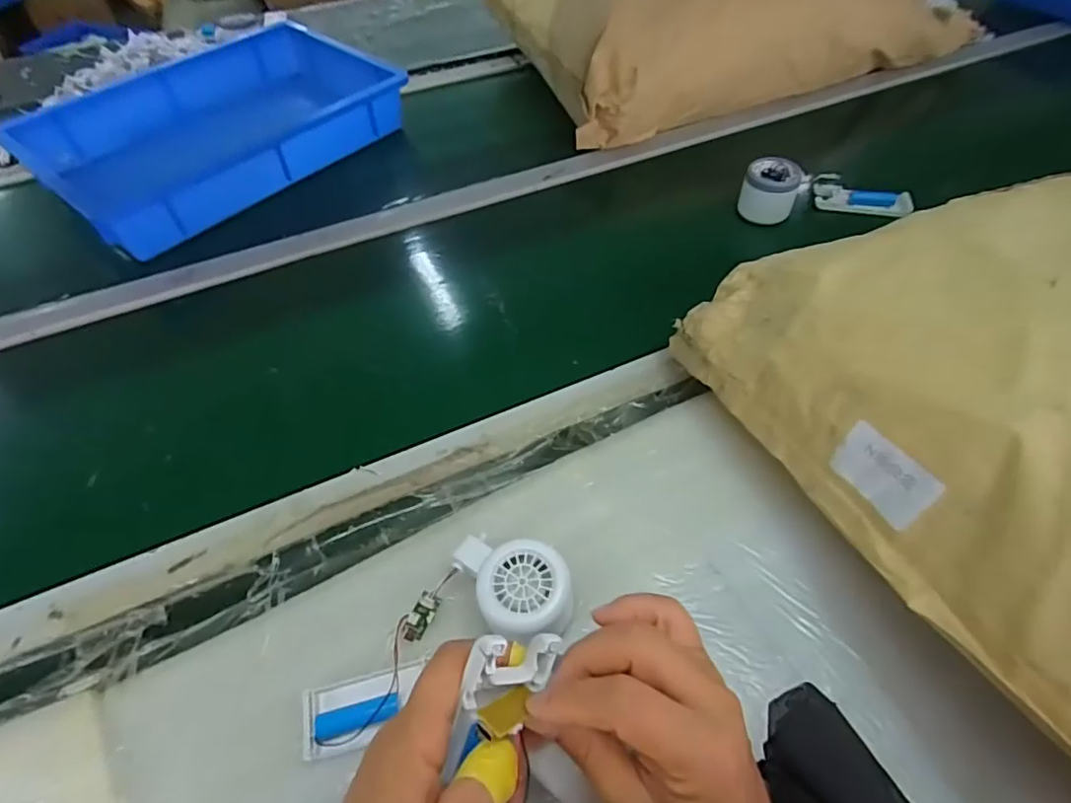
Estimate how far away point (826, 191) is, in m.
0.621
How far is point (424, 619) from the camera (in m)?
0.368
